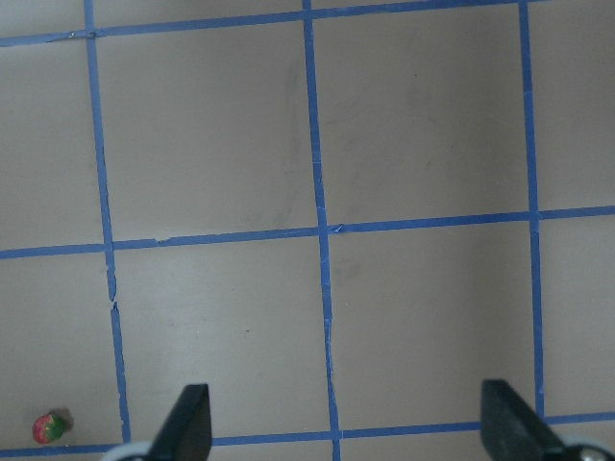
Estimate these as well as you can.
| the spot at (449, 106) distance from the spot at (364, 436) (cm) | 38.6 |
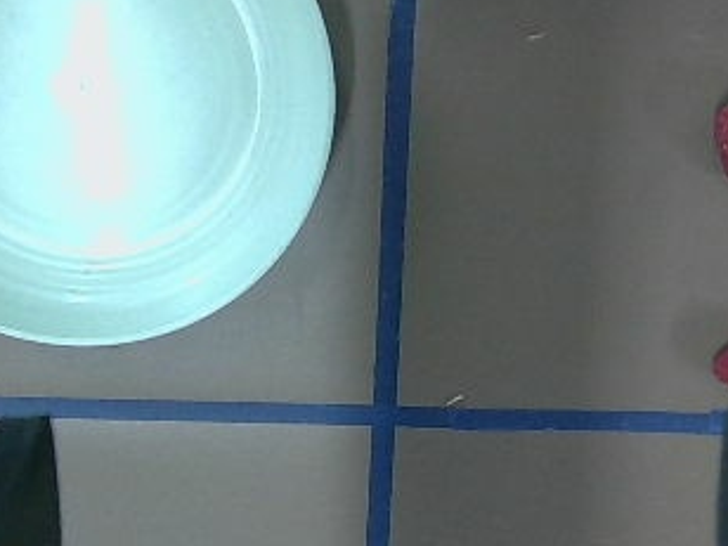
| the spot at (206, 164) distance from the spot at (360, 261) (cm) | 7.5 |
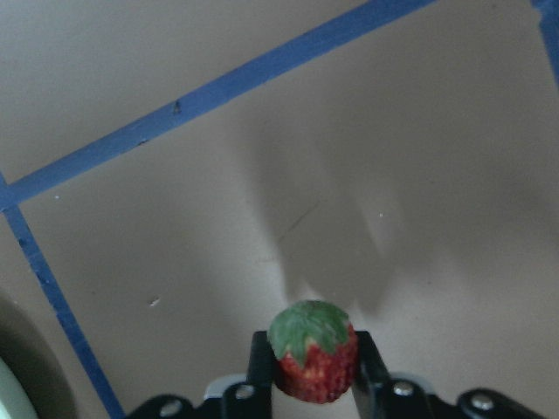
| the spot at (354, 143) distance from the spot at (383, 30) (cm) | 4.2 |
